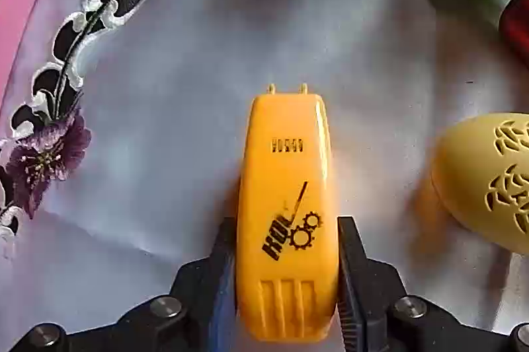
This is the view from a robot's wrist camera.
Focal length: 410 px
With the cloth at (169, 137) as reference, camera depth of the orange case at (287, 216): closer.
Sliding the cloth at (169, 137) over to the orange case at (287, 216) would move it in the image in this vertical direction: down.
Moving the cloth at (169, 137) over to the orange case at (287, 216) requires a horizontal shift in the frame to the right.
